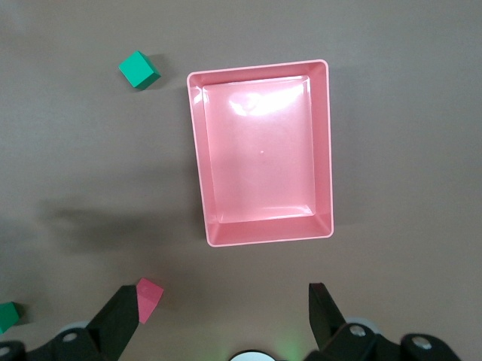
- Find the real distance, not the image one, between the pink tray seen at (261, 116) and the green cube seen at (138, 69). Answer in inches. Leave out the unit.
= 9.9
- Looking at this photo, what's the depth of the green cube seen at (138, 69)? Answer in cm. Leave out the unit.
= 53.7
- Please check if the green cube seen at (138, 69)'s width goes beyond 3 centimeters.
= yes
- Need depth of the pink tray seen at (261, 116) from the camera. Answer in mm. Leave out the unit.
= 599
